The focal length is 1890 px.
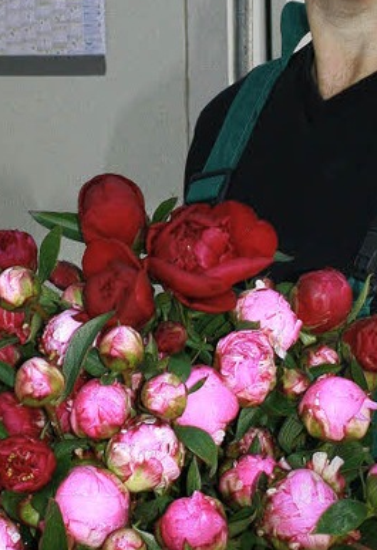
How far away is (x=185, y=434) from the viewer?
4.36ft

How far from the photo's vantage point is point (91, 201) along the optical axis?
1.45 meters

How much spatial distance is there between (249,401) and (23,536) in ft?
0.63

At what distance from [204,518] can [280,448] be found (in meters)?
0.15

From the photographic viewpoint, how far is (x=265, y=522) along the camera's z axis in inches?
53.4

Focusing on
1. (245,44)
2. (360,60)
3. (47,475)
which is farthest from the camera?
(245,44)

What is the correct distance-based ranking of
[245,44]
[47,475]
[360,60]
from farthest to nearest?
[245,44] → [360,60] → [47,475]

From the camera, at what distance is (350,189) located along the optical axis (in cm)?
181

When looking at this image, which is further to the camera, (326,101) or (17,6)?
(17,6)

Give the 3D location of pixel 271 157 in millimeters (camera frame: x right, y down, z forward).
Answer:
(85, -121, 1941)

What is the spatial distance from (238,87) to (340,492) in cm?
82

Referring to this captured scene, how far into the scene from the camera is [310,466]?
55.2 inches

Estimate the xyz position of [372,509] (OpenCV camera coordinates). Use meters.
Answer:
(0.13, 0.17, 1.39)

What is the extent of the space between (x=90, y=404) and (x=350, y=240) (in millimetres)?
524

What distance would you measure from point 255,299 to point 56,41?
16.3 feet

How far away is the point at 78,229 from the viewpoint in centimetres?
151

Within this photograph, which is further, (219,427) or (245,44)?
(245,44)

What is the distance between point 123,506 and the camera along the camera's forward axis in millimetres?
1292

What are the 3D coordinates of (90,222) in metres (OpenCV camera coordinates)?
(-0.07, -0.04, 1.44)

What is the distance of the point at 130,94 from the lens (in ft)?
20.5

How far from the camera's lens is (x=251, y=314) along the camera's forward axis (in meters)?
1.41

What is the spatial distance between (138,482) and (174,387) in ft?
0.24

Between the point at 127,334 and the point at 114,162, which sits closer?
the point at 127,334
